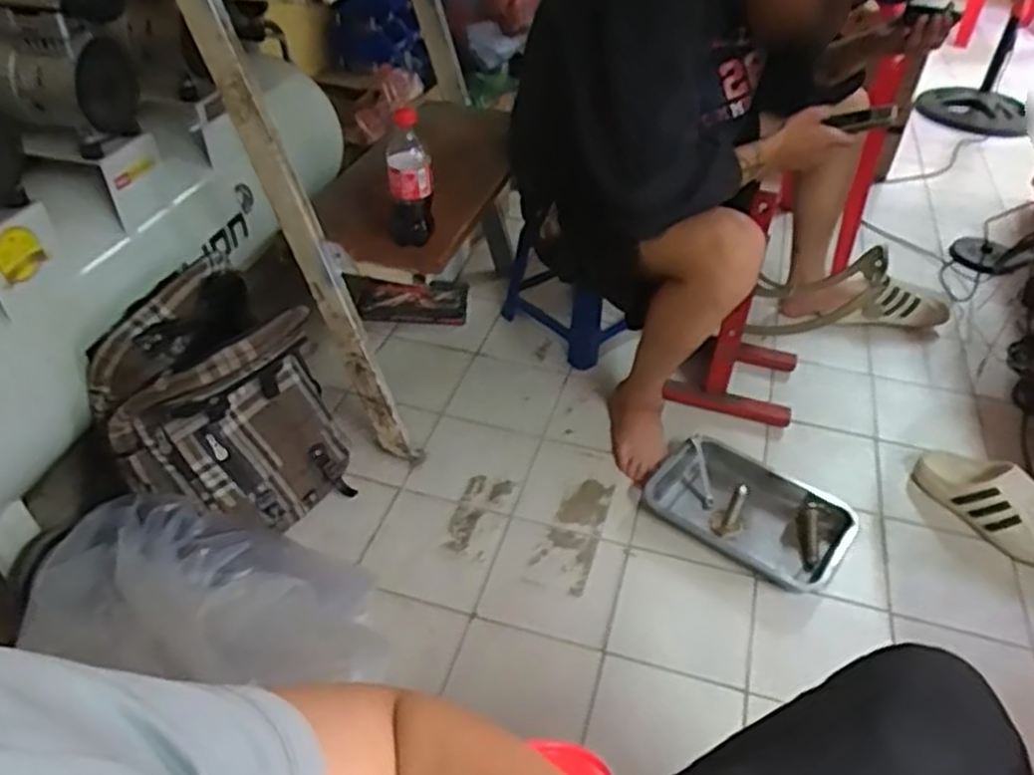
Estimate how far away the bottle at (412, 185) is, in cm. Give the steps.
Opposite edges: (404, 106), (417, 247)
Real span ≈ 20.3 cm
Span in pixels = √((417 − 404)² + (247 − 106)²) = 142 px
Focal length ≈ 780 px
Distance from the camera = focal length × real span / span in pixels = 780 × 20.3 / 142 = 111.5 cm
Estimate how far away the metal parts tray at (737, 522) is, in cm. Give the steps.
Opposite edges: (658, 466), (843, 558)
Real span ≈ 33.7 cm
Span in pixels = √((843 − 658)² + (558 − 466)²) = 207 px
Distance from the camera = focal length × real span / span in pixels = 780 × 33.7 / 207 = 127.0 cm
